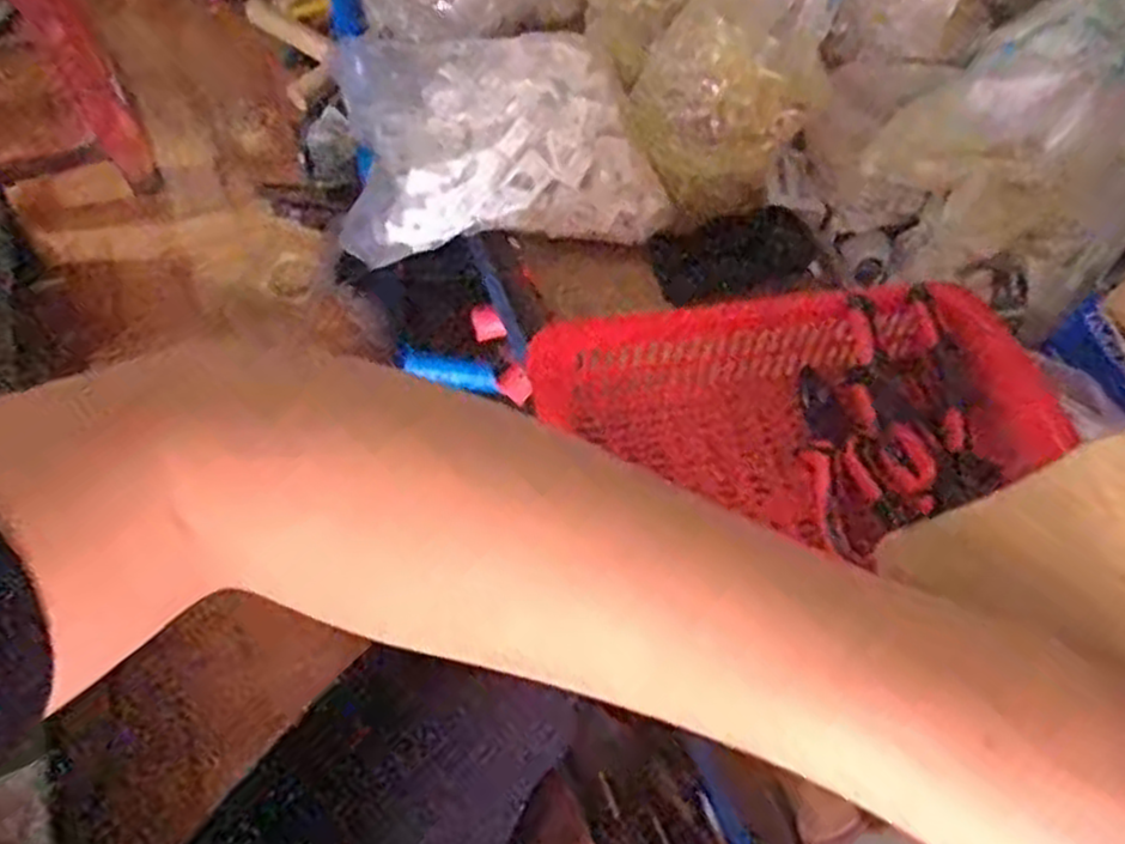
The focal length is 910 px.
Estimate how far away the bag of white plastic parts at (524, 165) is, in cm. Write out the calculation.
Opposite edges: (342, 222), (673, 222)
True size ≈ 23.1 cm
Apparent size = 673 - 342 = 331 px
Depth = focal length × true size / apparent size = 910 × 23.1 / 331 = 63.5 cm
